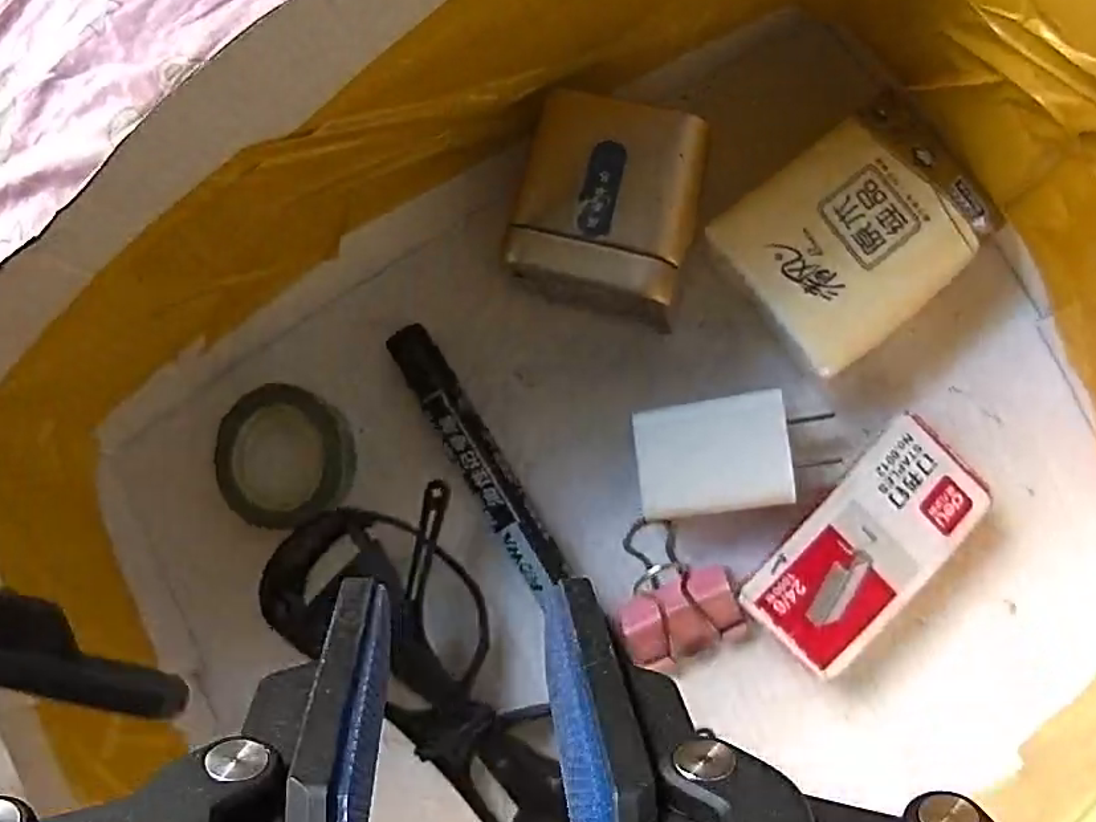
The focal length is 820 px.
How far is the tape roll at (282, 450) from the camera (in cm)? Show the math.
Actual span ≈ 4.5 cm
Edge pixels: (250, 392), (313, 517)
Apparent span = √((313 - 250)² + (517 - 392)²) = 140 px
Depth = focal length × actual span / apparent span = 820 × 4.5 / 140 = 26.4 cm
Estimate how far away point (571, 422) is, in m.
0.233
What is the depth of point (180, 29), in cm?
29.4
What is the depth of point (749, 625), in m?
0.216
